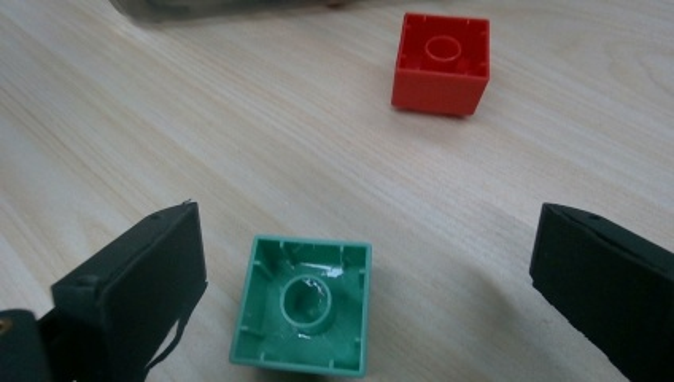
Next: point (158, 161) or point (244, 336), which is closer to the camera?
The nearer to the camera, of point (158, 161) and point (244, 336), is point (244, 336).

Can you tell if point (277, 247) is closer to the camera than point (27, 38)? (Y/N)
Y

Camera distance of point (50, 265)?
The photo places point (50, 265) at a depth of 4.6 inches.

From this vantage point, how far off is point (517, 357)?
The camera is separated from point (517, 357) by 3.8 inches.

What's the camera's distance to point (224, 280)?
Looking through the camera, point (224, 280) is about 4.4 inches away.

